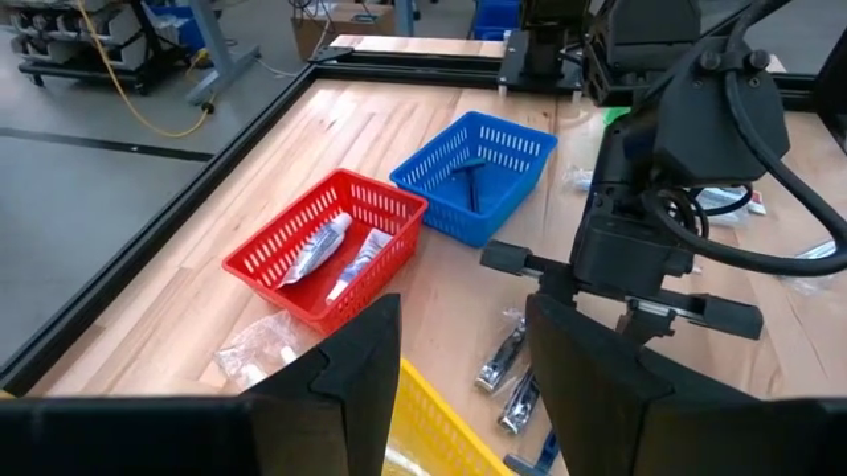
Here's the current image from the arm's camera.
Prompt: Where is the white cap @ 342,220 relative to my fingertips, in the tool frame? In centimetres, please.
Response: The TCP reaches the white cap @ 342,220 after a tool-frame translation of 9.6 centimetres to the left, 7.0 centimetres down and 31.2 centimetres forward.

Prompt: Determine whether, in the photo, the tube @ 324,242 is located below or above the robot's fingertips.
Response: The tube @ 324,242 appears above the robot's fingertips in the photo.

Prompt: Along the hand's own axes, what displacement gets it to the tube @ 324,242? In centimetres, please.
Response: Using the gripper's own axes, the move from the fingertips to the tube @ 324,242 is 10.7 centimetres to the left, 8.3 centimetres down and 28.1 centimetres forward.

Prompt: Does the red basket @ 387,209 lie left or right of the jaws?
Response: Left, that's it.

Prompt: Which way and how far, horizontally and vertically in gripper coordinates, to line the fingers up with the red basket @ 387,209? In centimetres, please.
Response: You'd move 5.0 centimetres to the left and 5.7 centimetres down.

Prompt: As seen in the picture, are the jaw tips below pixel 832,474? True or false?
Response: False.

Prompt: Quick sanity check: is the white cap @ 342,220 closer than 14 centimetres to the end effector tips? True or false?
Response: false

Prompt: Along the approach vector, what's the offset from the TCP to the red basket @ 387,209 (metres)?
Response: Estimated 0.304 metres.

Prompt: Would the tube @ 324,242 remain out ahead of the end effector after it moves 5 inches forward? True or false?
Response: true

